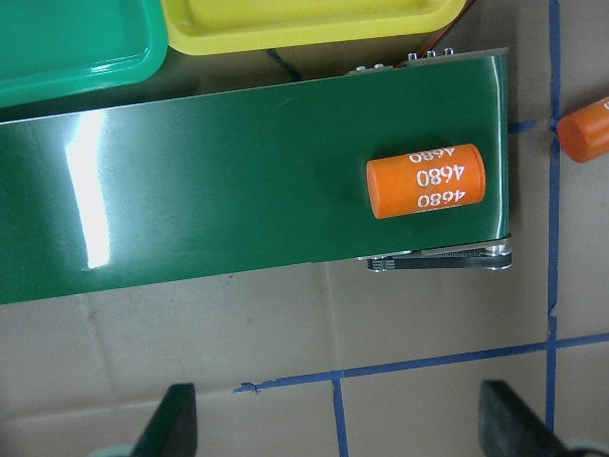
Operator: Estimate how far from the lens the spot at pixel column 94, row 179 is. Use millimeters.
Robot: 372 millimeters
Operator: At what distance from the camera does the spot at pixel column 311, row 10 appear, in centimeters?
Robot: 40.7 centimeters
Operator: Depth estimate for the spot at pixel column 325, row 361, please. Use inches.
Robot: 19.9 inches
